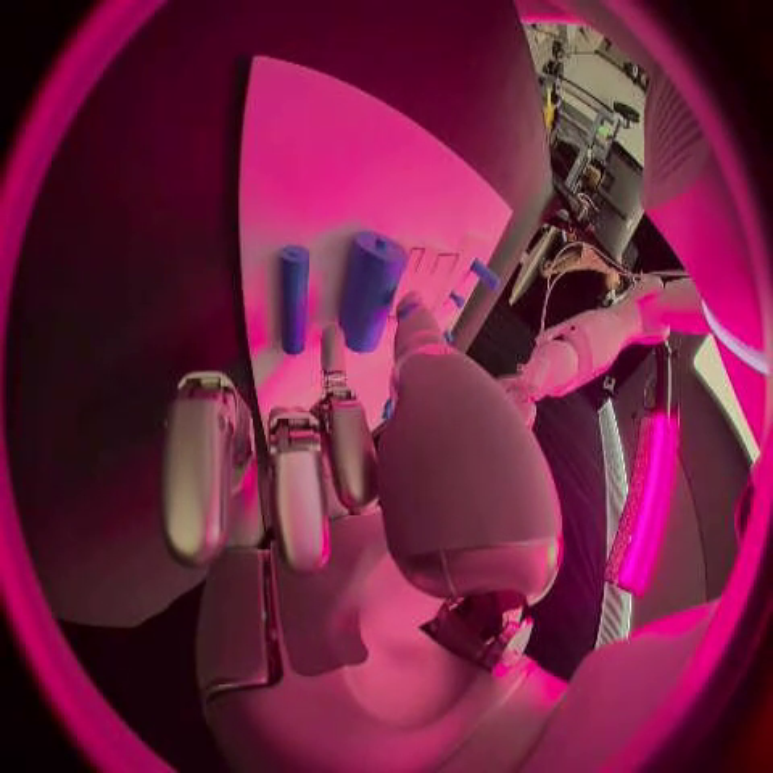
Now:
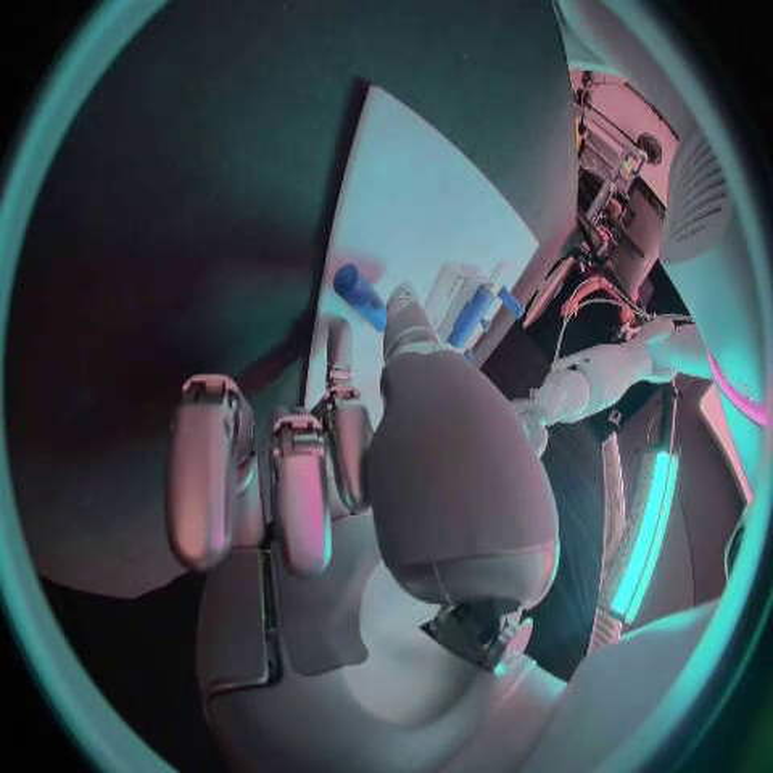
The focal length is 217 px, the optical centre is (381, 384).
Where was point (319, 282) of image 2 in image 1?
[241, 270]
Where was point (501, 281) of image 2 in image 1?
[472, 253]
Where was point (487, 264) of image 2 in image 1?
[451, 233]
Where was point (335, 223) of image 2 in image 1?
[243, 204]
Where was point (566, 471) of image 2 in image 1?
[562, 443]
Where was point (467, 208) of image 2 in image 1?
[413, 167]
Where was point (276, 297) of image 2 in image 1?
[194, 297]
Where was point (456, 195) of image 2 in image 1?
[395, 153]
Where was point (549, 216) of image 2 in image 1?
[521, 180]
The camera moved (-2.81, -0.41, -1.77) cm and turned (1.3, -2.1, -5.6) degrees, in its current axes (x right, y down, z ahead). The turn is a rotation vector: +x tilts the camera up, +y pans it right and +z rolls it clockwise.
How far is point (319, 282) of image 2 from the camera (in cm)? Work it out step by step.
Same point in image 1: (241, 270)
Lens distortion: too large to triangulate
Depth ≈ 10.9 cm
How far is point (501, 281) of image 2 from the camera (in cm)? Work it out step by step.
Same point in image 1: (472, 253)
Lens distortion: too large to triangulate
Depth ≈ 26.8 cm
